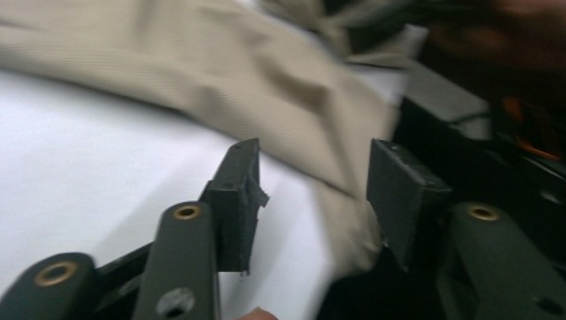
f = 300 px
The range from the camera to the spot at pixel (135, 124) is 0.149 meters.
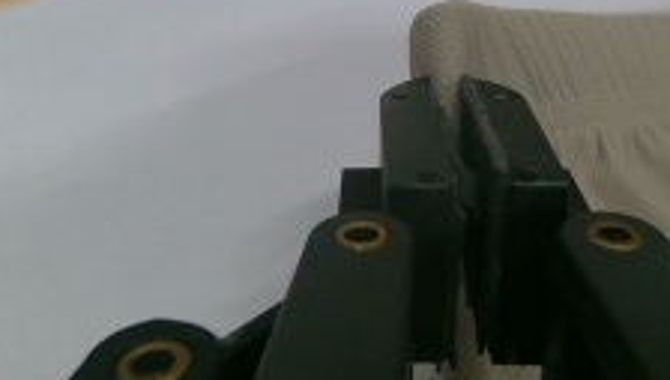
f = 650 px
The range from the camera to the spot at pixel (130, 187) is 0.145 meters.
